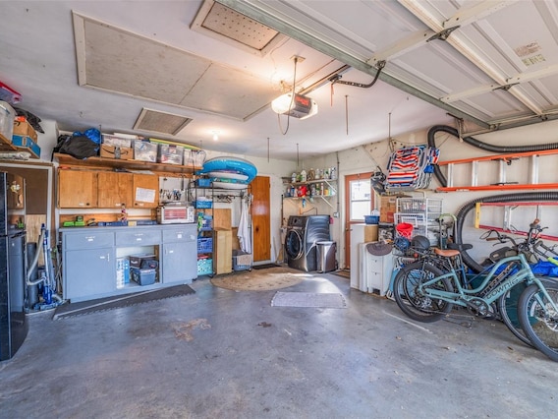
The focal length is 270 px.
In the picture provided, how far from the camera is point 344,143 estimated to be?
503cm

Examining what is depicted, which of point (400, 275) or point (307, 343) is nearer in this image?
point (307, 343)

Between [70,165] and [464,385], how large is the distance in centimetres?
564

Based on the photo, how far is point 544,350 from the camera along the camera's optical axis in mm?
2225

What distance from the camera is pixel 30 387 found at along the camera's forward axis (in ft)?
6.79

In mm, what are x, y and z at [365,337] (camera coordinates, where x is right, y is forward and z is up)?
(889, 2677, -1302)

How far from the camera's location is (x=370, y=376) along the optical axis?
6.77ft

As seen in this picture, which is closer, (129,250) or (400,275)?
(400,275)

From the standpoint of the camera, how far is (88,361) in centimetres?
240

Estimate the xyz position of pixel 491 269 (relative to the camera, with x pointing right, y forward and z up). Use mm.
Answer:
(2268, 2742, -643)

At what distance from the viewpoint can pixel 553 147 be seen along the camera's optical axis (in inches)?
114

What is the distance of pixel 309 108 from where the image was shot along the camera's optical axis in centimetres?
261

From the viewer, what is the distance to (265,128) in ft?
13.7

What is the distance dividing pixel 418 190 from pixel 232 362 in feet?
11.7

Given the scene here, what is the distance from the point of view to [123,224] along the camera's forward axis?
4.38 meters

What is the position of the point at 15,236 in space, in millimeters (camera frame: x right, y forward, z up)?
(-2646, 2815, -271)

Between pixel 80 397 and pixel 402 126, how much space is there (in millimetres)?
4588

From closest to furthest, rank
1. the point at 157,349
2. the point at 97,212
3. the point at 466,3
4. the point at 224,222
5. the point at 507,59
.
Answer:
the point at 466,3 < the point at 507,59 < the point at 157,349 < the point at 97,212 < the point at 224,222

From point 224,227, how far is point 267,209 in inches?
46.5

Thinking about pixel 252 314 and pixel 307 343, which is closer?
pixel 307 343

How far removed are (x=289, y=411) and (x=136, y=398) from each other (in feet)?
3.52

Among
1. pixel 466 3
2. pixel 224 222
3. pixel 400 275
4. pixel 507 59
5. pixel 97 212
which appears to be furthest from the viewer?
pixel 224 222

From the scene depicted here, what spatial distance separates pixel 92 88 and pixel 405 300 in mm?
4433
